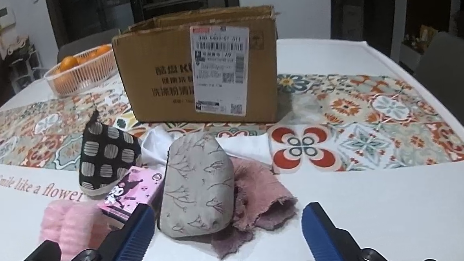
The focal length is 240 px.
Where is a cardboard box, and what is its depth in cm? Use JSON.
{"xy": [153, 53], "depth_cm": 29.9}
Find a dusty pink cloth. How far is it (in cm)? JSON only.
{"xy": [76, 225], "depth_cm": 16.9}
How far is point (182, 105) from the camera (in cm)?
34.5
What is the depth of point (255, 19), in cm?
25.1
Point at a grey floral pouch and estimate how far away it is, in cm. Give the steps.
Pixel: (198, 190)
Edges: (194, 235), (204, 133)
Apparent span = √((204 - 194)² + (235 - 133)²) = 102 px
Physical span ≈ 8.8 cm
Distance = focal length × physical span / apparent span = 240 × 8.8 / 102 = 20.7 cm
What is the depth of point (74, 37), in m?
1.647
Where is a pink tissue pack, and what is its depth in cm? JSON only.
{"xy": [140, 184], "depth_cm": 23.2}
